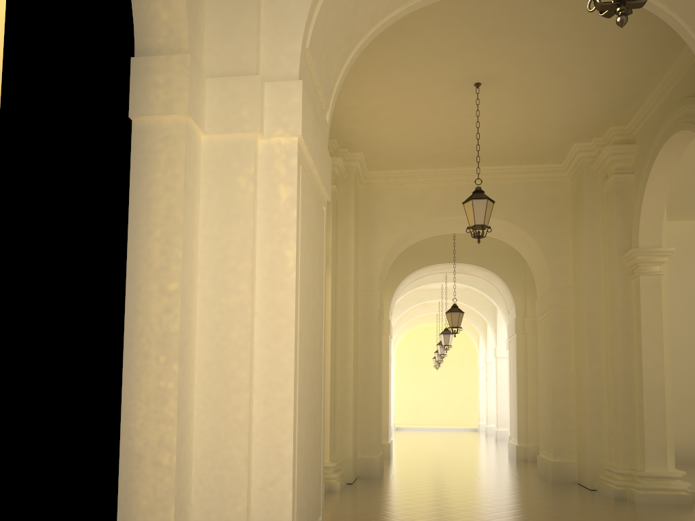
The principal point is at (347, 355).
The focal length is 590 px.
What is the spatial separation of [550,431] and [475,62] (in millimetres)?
7365

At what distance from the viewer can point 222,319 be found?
4.28 m

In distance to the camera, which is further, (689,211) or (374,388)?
(689,211)

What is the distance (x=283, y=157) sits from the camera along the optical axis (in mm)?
4422

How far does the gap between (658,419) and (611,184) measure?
14.2ft

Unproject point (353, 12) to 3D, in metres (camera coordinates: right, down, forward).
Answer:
(0.06, -3.04, 5.27)

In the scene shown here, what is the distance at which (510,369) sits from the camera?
58.6ft

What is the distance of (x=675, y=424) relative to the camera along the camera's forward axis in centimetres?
1614

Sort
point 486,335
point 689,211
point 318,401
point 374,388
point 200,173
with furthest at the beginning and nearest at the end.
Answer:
point 486,335 → point 689,211 → point 374,388 → point 318,401 → point 200,173

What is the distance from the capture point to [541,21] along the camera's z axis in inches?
306

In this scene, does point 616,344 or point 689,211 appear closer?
point 616,344

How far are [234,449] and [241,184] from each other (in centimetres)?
192

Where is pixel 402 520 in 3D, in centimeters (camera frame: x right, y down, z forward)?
(75, 225, 810)

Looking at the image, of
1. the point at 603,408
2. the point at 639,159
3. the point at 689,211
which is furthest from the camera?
the point at 689,211

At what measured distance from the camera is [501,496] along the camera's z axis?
10.3 meters

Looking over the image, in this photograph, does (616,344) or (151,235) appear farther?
(616,344)

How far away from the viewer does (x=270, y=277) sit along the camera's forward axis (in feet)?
14.3

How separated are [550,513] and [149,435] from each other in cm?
667

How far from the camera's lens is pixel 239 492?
4.16 m

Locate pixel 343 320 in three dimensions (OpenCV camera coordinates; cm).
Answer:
(-7, -70, 1189)

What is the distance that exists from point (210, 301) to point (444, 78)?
670 cm

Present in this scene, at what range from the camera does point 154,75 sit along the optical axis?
13.5ft

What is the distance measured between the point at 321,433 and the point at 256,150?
98.9 inches
